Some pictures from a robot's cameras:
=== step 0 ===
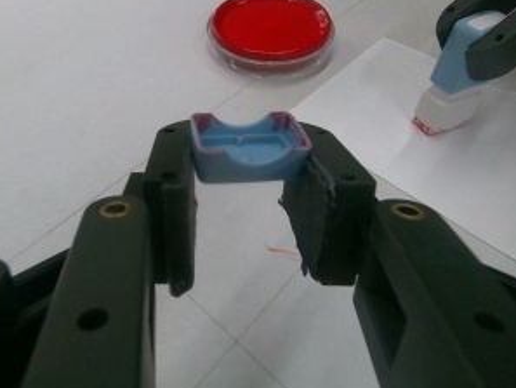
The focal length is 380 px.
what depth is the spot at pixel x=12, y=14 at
259mm
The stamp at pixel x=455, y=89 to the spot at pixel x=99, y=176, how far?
174mm
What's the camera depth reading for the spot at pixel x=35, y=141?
190mm
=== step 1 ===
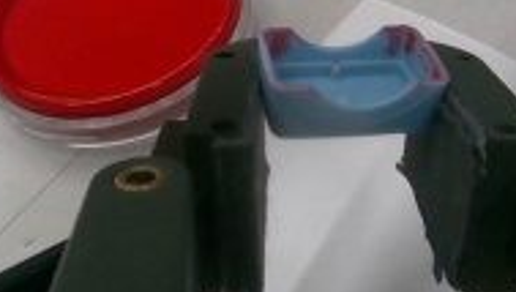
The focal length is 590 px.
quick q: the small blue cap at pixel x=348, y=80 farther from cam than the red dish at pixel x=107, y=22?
no
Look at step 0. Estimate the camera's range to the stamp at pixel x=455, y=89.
185mm
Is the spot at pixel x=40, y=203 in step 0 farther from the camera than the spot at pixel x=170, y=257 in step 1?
yes
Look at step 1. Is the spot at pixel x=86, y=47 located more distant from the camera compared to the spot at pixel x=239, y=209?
yes
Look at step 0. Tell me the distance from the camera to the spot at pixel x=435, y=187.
188mm
